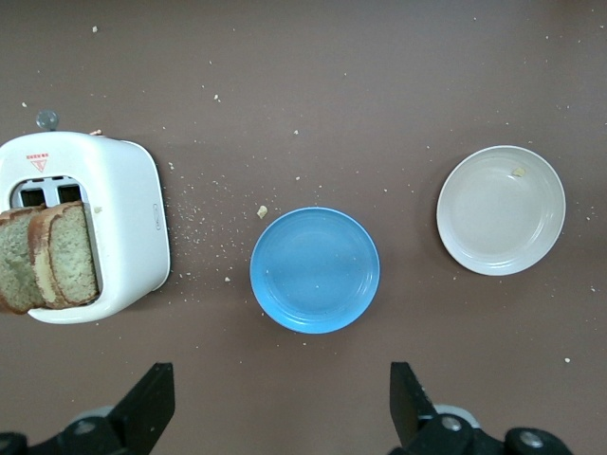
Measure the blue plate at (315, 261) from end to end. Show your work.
Physical span ≈ 19.6 cm
Edge pixels: (250, 270), (378, 270)
Span in pixels = 378 − 250 = 128 px
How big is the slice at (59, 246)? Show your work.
Physical span ≈ 10.6 cm
Edge pixels: (52, 207), (70, 306)
Span in pixels = √((70 − 52)² + (306 − 207)²) = 101 px
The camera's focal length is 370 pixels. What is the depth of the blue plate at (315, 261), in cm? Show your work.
Distance from the camera = focal length × physical span ÷ span in pixels = 370 × 19.6 ÷ 128 = 56.7 cm
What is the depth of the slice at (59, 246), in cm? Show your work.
Distance from the camera = focal length × physical span ÷ span in pixels = 370 × 10.6 ÷ 101 = 38.8 cm
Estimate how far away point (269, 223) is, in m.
0.575
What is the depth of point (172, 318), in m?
0.593
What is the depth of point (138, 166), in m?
0.493
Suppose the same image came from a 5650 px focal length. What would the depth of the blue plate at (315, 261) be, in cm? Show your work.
Distance from the camera = focal length × physical span ÷ span in pixels = 5650 × 19.6 ÷ 128 = 865.2 cm
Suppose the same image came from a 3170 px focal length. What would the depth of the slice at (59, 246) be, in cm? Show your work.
Distance from the camera = focal length × physical span ÷ span in pixels = 3170 × 10.6 ÷ 101 = 332.7 cm
